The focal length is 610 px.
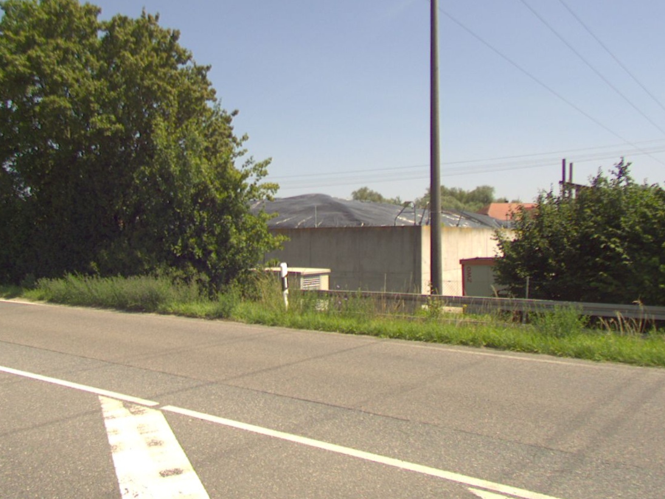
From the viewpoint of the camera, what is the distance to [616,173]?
1845 cm

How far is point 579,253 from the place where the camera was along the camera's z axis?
1732cm

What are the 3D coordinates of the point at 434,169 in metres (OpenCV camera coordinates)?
(3.10, -2.43, 19.70)

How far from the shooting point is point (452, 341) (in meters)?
9.04

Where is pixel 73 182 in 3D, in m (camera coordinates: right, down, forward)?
(-7.19, -1.81, 15.96)

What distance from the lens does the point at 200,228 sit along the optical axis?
14.6 metres

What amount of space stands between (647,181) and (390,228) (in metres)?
10.4

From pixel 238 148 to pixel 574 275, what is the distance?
376 inches

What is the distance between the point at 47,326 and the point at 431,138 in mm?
13275

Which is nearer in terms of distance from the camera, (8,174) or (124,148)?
(124,148)

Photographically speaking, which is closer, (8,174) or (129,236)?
(129,236)

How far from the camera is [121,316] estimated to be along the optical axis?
11.8 meters

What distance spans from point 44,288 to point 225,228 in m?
5.81

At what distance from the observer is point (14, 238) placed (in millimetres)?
17667

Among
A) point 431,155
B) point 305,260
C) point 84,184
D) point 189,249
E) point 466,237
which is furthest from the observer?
point 466,237

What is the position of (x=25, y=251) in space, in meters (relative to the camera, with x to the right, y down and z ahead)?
(-9.32, 0.06, 17.29)

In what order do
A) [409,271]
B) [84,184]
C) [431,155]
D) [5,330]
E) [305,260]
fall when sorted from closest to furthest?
[5,330] < [84,184] < [431,155] < [409,271] < [305,260]

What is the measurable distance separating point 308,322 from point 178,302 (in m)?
3.05

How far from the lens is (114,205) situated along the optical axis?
15.5m

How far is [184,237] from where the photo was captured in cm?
1488

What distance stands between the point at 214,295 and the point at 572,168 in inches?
1023

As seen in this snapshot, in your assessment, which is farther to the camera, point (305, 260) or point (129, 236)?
point (305, 260)

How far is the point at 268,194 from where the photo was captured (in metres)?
14.9
